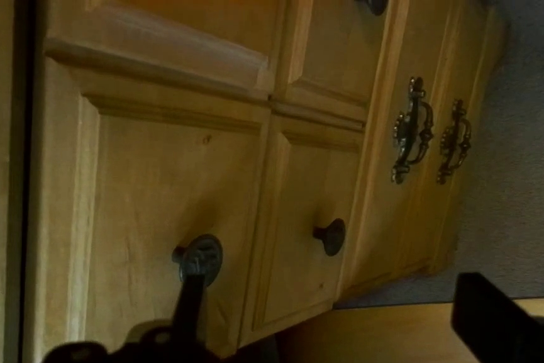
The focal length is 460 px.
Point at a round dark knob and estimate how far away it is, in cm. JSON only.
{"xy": [331, 234], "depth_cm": 37.0}
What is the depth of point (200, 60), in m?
0.240
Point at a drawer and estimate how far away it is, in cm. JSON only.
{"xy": [314, 151], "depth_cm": 35.5}
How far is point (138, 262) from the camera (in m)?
0.234
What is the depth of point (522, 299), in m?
0.382
